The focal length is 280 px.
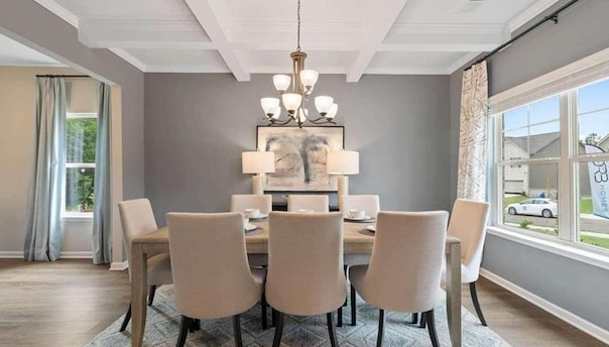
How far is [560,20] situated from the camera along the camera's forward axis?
2323 mm

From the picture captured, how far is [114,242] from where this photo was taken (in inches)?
138

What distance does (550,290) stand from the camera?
240 centimetres

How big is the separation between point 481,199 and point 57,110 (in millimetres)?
5388

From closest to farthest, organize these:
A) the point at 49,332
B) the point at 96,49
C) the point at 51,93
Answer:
the point at 49,332 → the point at 96,49 → the point at 51,93

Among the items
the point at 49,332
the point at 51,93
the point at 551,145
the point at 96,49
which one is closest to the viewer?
the point at 49,332

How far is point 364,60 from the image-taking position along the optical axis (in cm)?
327

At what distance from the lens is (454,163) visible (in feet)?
13.0

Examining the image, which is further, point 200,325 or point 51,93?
point 51,93

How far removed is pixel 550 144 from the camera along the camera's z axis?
101 inches

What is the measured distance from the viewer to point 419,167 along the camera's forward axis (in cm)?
404

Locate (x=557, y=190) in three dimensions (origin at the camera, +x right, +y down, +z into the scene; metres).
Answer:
(2.23, 0.15, 2.48)

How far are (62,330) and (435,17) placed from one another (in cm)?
412

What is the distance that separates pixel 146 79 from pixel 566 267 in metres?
5.11

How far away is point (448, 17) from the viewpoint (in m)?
2.69

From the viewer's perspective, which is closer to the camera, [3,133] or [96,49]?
[96,49]

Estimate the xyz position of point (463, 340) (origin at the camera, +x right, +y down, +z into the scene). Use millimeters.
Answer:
(1130, 1188, 1989)

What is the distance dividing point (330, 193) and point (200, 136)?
200cm

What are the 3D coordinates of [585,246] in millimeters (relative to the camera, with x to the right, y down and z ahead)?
(2226, 580, 2215)

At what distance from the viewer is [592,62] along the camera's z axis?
80.0 inches

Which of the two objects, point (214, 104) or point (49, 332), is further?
point (214, 104)

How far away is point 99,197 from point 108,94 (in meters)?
1.36

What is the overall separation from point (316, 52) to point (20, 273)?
4345mm
